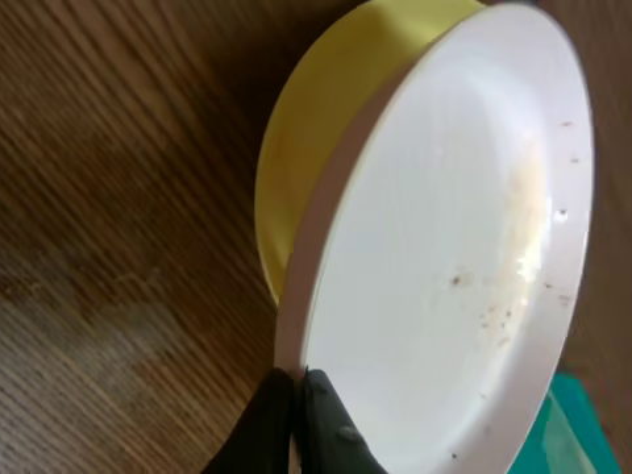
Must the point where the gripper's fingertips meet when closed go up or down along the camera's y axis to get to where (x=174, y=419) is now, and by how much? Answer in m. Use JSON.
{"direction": "down", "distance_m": 0.047}

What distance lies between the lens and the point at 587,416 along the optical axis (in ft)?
1.043

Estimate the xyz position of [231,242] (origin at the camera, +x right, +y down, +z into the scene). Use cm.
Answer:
(-3.7, 0.3, 18.6)

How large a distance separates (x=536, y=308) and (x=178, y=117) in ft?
0.540

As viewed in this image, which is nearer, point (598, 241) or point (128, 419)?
point (128, 419)

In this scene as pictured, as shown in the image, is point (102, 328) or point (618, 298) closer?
point (102, 328)

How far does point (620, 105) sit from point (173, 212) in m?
0.312

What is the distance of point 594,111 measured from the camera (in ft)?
0.960

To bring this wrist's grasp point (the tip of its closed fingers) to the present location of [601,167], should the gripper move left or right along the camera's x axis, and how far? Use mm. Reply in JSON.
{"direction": "right", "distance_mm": 204}

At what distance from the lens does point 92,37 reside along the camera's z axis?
0.489 feet

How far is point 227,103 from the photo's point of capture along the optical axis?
175 millimetres

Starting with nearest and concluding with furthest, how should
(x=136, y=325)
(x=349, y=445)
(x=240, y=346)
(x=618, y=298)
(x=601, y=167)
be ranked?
1. (x=349, y=445)
2. (x=136, y=325)
3. (x=240, y=346)
4. (x=601, y=167)
5. (x=618, y=298)

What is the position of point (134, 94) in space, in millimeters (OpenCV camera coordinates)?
(-69, -54, 158)

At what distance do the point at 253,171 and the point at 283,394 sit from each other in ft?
0.404

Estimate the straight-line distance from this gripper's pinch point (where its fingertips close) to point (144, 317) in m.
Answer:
0.102

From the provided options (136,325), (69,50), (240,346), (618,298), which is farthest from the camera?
(618,298)

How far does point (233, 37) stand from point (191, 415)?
0.538ft

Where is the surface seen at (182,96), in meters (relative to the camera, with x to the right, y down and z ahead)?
(-0.053, -0.056, 0.167)

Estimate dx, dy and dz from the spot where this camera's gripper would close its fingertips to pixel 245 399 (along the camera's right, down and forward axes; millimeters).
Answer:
(-28, 43, 106)

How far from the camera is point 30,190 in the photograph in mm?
147

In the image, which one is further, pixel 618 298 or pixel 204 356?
pixel 618 298

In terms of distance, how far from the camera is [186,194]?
0.569ft

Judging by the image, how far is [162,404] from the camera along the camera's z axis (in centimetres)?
18.2

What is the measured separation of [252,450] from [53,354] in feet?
0.446

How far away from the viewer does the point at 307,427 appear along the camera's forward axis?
7.0 cm

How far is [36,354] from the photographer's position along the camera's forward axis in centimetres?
15.6

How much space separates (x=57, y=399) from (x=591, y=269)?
0.344 m
